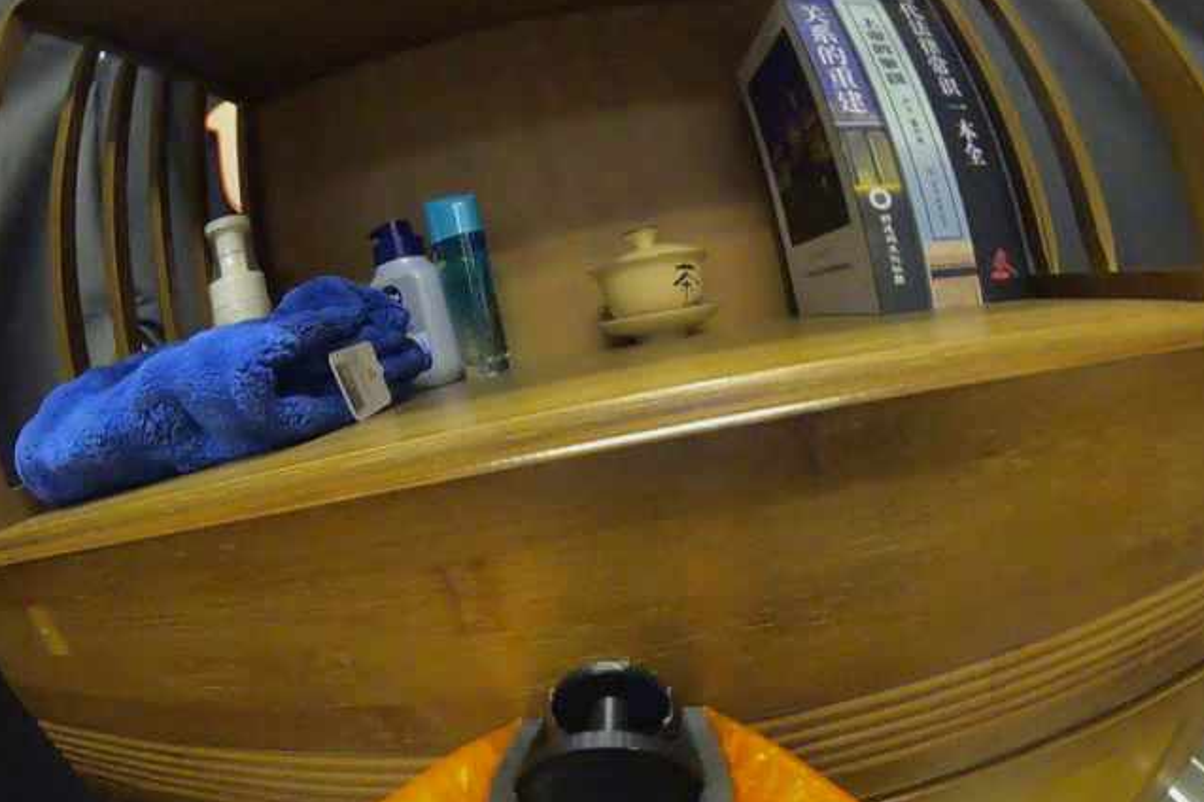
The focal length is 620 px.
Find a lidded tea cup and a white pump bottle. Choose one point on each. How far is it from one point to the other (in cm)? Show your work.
Lidded tea cup: at (654, 282), depth ~ 40.7 cm
White pump bottle: at (235, 273), depth ~ 38.3 cm
Difference across the image ~ 31.7 cm
Depth difference = 40.7 - 38.3 = 2.4 cm
Distance = sqrt(difference across the image**2 + depth difference**2) = sqrt(31.7**2 + 2.4**2) = 31.8 cm
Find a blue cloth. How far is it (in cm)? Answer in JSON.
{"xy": [212, 392], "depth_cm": 18.4}
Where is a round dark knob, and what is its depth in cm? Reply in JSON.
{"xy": [609, 763], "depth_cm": 10.7}
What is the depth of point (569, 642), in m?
0.148
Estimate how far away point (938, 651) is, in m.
0.148
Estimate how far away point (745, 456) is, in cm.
13.5
